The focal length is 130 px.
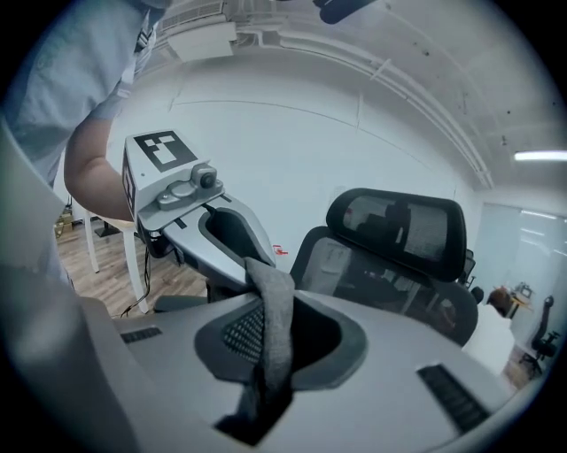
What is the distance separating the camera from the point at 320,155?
4.280 ft

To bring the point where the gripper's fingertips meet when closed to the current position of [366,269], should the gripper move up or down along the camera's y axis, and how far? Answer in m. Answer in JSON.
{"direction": "down", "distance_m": 0.057}

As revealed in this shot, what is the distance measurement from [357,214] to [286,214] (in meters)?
1.129

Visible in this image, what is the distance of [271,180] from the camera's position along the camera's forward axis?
1.368 m

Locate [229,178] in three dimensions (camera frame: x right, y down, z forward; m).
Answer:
(-0.584, -0.530, 1.361)

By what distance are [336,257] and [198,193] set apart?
0.374 meters

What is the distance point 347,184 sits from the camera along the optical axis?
1.364 m

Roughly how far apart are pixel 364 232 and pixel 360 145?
1506mm

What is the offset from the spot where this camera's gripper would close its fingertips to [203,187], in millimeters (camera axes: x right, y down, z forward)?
(-75, -93, 16)

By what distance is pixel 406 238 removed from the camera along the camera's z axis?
222mm

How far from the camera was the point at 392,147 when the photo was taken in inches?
49.36

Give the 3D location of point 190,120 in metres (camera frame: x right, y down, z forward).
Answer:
(-1.146, -1.316, 1.199)

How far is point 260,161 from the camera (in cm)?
132.4

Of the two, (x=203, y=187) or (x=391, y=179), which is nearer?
(x=203, y=187)

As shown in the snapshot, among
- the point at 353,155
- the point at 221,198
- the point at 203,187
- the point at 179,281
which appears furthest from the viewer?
the point at 353,155

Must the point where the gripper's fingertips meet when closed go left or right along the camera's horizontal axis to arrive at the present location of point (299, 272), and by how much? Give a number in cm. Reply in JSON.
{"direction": "right", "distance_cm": 6.6}

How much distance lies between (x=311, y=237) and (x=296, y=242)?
3.433ft

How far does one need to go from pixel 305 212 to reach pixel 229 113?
145.1cm

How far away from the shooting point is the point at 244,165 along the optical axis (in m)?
1.332

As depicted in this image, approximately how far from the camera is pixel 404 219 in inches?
9.11

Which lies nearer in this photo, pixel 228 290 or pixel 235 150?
pixel 228 290

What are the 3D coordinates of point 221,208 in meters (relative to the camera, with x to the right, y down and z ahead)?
(-0.068, -0.020, 0.137)

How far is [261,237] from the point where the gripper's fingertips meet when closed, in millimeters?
57

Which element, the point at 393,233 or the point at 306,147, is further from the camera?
the point at 306,147

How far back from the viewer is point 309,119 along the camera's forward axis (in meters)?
1.219

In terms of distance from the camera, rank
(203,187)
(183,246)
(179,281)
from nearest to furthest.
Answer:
1. (183,246)
2. (203,187)
3. (179,281)

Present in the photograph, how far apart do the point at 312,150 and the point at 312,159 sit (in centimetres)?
9.8
